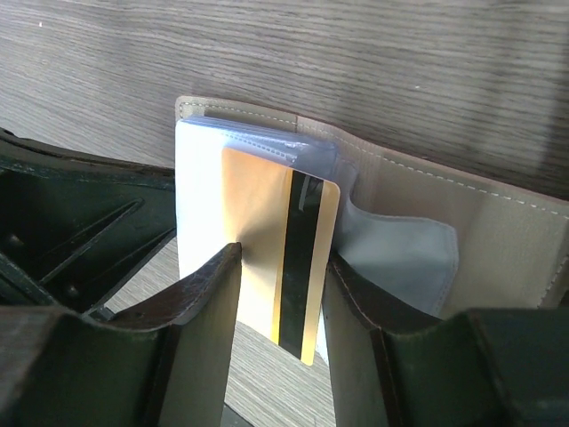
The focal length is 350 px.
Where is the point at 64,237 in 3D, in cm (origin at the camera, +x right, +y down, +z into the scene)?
(-8.7, 1.0, 13.5)

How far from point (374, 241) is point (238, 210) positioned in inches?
2.17

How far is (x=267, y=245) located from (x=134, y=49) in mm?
129

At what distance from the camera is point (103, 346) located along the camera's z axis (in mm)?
45

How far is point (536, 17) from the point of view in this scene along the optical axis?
0.299 feet

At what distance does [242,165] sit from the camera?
0.13 meters

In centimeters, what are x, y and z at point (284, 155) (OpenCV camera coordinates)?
(-0.1, -2.1, 12.9)

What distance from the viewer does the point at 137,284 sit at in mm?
260

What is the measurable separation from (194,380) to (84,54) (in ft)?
0.69

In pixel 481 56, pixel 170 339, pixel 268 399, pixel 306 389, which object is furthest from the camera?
pixel 268 399

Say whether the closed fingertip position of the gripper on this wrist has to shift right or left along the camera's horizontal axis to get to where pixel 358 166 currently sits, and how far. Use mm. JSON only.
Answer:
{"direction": "right", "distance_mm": 30}

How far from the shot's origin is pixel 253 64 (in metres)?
0.14

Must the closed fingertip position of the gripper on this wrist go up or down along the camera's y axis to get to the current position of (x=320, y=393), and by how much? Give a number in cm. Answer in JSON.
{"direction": "down", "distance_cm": 7.9}

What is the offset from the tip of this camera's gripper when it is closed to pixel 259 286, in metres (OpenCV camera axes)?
(-0.009, 0.014, 0.000)

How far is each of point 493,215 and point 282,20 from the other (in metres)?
0.10

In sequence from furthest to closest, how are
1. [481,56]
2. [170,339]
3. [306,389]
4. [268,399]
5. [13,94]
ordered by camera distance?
1. [13,94]
2. [268,399]
3. [306,389]
4. [481,56]
5. [170,339]

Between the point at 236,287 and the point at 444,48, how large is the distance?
109mm

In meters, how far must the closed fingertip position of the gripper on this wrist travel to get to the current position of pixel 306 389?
0.09

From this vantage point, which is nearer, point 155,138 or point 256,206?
point 256,206

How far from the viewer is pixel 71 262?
13.6cm

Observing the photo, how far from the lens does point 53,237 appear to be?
133 millimetres

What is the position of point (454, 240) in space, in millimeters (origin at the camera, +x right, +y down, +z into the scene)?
(57, 9, 117)

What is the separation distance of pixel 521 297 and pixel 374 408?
0.08m

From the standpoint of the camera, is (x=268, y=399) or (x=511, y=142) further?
(x=268, y=399)

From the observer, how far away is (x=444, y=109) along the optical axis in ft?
0.36

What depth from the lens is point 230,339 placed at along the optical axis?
126 millimetres

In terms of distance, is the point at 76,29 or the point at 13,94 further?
the point at 13,94
